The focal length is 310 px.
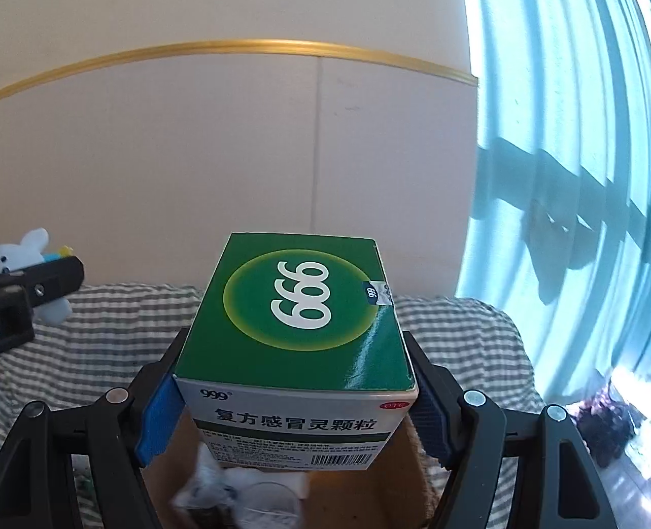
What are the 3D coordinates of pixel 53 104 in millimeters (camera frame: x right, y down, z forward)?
(-508, -301, 363)

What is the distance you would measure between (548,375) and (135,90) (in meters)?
1.504

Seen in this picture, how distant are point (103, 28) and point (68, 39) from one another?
8.6 cm

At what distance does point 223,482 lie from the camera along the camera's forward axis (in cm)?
21.0

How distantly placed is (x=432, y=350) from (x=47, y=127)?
0.787m

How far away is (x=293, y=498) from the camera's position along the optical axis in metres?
0.230

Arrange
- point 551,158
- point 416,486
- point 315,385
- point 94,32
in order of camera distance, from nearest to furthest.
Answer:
point 315,385 → point 416,486 → point 94,32 → point 551,158

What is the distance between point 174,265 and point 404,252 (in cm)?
43.4

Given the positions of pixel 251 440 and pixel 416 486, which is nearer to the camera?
pixel 251 440

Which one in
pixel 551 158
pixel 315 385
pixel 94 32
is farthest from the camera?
pixel 551 158

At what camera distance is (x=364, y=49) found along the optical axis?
0.453 m

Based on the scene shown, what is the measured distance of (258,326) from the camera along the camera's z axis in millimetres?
103

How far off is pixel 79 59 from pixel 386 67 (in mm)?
577

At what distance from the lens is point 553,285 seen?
768mm

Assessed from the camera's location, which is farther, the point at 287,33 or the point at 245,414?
the point at 287,33

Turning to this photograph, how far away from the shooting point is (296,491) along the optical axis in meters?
0.239

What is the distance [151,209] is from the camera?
1.580ft

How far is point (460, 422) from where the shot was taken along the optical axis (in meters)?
0.073

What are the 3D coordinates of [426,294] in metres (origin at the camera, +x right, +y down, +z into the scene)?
(0.215, 0.064, 0.641)

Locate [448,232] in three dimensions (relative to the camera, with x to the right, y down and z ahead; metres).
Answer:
(0.252, -0.063, 0.602)

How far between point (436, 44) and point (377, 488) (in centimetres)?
72.1

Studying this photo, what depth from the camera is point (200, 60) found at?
0.410 metres

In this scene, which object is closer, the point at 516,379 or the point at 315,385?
the point at 315,385
